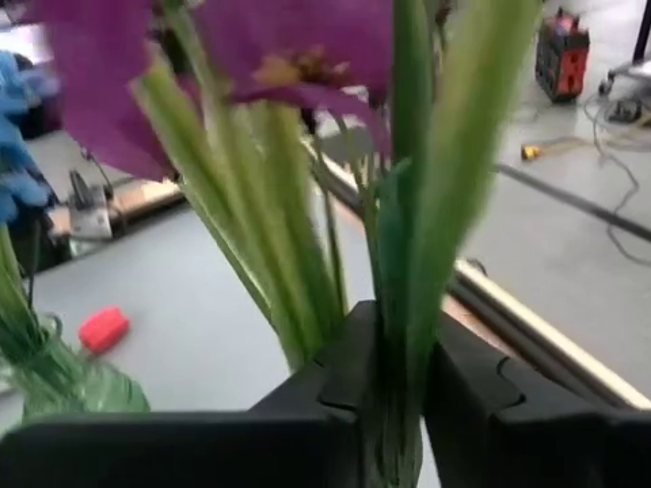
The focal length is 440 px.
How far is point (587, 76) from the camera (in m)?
3.001
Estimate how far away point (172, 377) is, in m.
0.405
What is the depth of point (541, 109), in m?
2.746
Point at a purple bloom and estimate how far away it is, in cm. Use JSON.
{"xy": [309, 65], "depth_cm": 8.3}
